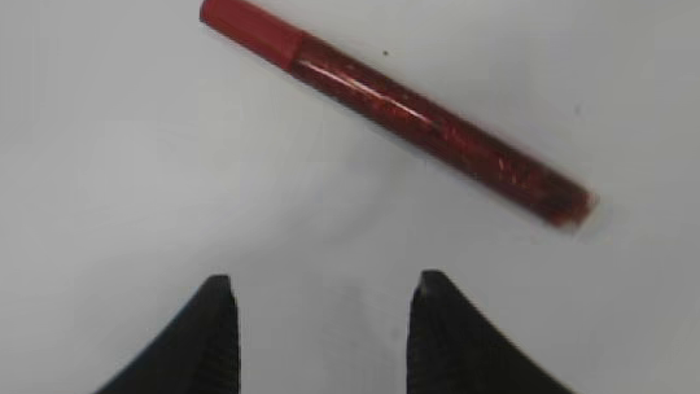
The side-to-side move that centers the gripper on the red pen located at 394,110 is 2.4 centimeters to the right.
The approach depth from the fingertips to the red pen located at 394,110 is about 7.7 centimeters.
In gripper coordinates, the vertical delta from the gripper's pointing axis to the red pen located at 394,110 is 0.8 centimeters up.
